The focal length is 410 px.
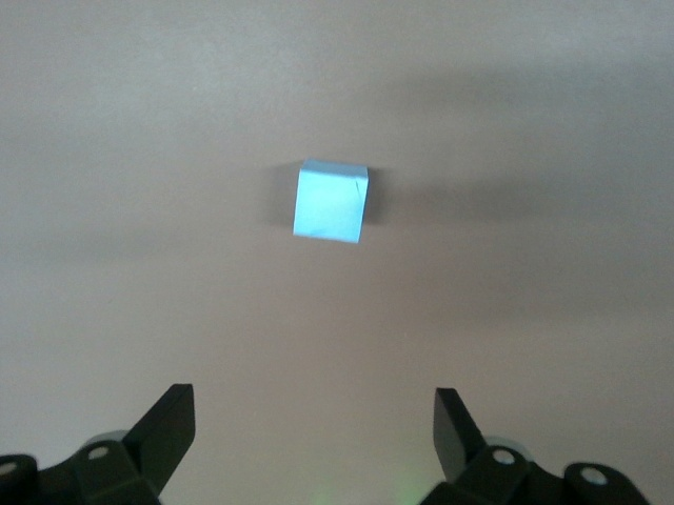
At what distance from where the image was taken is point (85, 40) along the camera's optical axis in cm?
37.6

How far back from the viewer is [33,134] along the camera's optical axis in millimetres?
410

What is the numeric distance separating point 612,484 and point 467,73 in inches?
14.40

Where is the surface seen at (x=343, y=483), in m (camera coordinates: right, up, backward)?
(0.005, -0.334, -0.598)

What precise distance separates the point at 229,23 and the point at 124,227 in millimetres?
239

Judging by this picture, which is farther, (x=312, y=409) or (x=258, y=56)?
(x=312, y=409)

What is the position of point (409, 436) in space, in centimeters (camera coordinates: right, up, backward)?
(9.4, -24.5, -55.7)

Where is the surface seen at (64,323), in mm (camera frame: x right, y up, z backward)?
(-340, -82, -499)

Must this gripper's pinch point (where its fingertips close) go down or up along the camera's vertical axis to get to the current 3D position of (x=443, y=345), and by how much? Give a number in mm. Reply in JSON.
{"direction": "down", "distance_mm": 46}

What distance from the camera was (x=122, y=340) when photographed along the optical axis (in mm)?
507

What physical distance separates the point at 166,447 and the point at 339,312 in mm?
359

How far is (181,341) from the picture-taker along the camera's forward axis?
1.657 ft

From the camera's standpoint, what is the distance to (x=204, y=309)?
48.6 centimetres

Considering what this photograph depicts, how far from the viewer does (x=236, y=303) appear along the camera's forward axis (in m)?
0.482

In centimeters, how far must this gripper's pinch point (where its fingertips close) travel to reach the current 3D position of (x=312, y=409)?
40.5

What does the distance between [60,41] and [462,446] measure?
46.9 cm

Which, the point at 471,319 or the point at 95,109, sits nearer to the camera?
the point at 95,109

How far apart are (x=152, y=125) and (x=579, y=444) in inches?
26.03

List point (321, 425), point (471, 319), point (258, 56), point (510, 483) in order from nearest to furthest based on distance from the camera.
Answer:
1. point (510, 483)
2. point (258, 56)
3. point (471, 319)
4. point (321, 425)

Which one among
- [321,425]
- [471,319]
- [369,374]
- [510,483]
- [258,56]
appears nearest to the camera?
[510,483]

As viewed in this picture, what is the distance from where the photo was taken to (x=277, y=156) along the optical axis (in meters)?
0.413

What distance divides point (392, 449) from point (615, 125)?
18.72 inches

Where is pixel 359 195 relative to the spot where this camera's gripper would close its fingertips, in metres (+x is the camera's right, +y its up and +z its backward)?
(0.028, 0.118, -0.201)

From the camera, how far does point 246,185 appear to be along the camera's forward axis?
42.5 cm

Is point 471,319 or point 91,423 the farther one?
point 91,423

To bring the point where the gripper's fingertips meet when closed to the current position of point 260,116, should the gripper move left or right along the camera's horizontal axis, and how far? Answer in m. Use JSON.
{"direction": "left", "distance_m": 0.067}

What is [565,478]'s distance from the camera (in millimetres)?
99
